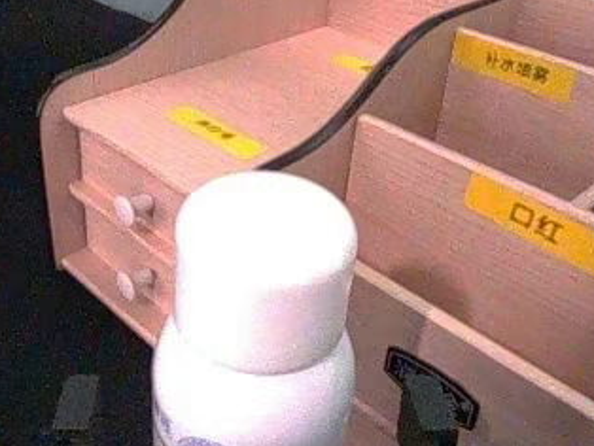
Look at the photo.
**Question:** Estimate how far the spot at (538, 4) lies from the spot at (182, 84) in the physical scene. [inches] Tell me briefly.
**Answer:** About 6.3 in, straight-line.

**Question:** Which of the spot at (40, 70) and the spot at (462, 123) is at the greater distance from the camera? Tell me briefly.
**Answer:** The farther one is the spot at (40, 70).

**Question:** Tell me the distance from the camera to the spot at (538, 4). [inches] Tell me briefly.
**Answer:** About 12.9 in.

**Question:** Please tell me the depth of the spot at (139, 135) as seen from the camera. [inches] Tell me briefly.
**Answer:** 11.5 in from the camera.

**Question:** Is it the spot at (182, 84) or the spot at (246, 282) that's farther from the camera? Tell me briefly.
**Answer:** The spot at (182, 84) is further away.

